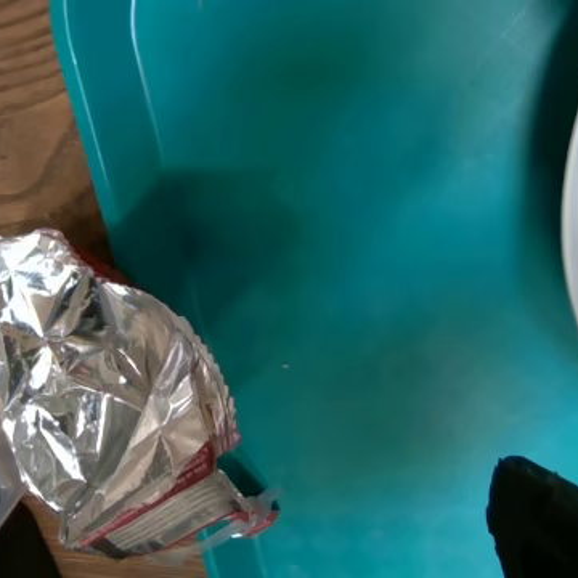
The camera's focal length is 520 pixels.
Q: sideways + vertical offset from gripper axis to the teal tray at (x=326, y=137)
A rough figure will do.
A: 2 cm right, 5 cm up.
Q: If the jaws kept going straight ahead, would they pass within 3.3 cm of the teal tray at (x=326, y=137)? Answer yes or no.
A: No.
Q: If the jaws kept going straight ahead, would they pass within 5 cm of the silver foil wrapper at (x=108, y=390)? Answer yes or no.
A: Yes.
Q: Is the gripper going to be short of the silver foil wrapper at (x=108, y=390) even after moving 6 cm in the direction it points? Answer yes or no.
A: No.
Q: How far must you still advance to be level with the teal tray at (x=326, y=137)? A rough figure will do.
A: 7 cm.
